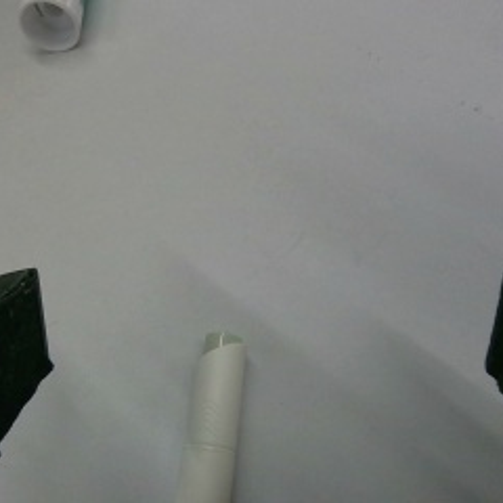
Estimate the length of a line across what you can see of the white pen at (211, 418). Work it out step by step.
True span ≈ 1.3 cm
Opposite edges: (191, 415), (240, 423)
Span in the image = √((240 - 191)² + (423 - 415)²) = 50 px
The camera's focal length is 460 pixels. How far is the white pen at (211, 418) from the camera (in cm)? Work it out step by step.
Distance from the camera = focal length × true span / span in the image = 460 × 1.3 / 50 = 12.0 cm
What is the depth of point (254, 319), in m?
0.131
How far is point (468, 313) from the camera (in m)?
0.124
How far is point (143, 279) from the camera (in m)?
0.142
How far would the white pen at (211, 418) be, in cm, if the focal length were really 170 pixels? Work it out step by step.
Distance from the camera = focal length × true span / span in the image = 170 × 1.3 / 50 = 4.4 cm
